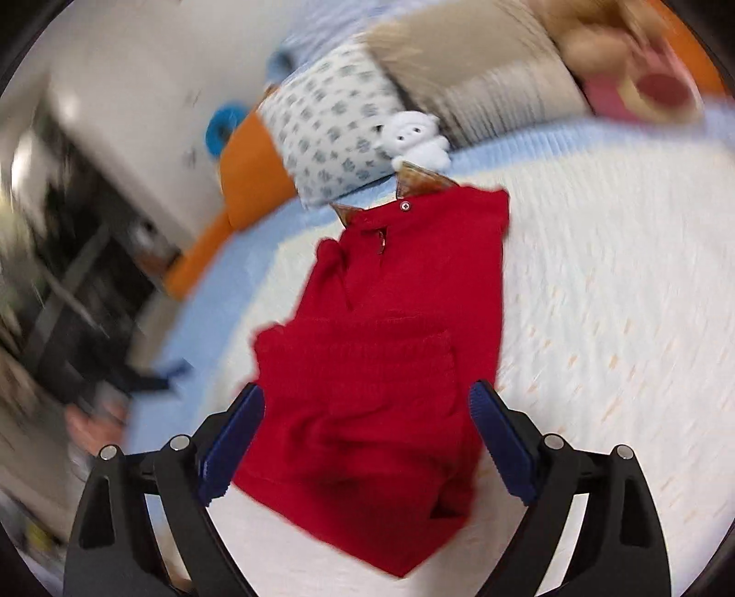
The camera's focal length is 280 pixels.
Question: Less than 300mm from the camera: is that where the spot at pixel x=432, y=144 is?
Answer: No.

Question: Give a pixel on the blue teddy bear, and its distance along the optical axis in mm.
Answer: Blue teddy bear not visible.

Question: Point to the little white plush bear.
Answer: x=418, y=138

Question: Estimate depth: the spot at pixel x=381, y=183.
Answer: 685mm.

